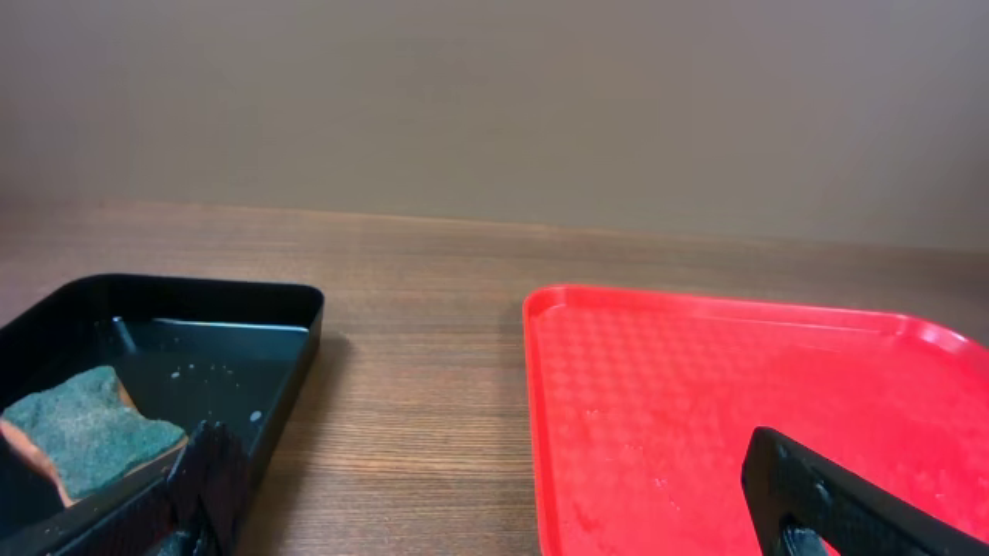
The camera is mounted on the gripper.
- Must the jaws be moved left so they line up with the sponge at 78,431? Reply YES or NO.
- YES
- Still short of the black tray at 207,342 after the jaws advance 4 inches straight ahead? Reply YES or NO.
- YES
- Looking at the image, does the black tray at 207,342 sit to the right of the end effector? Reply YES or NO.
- NO
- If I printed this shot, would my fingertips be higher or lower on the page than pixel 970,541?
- higher
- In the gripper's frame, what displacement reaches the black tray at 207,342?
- left by 8.4 inches, then down by 5.3 inches, then forward by 9.6 inches
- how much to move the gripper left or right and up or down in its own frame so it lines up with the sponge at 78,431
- left by 8.5 inches, then down by 4.4 inches
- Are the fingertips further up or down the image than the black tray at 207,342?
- down
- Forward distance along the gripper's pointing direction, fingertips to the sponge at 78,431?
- 4.9 inches
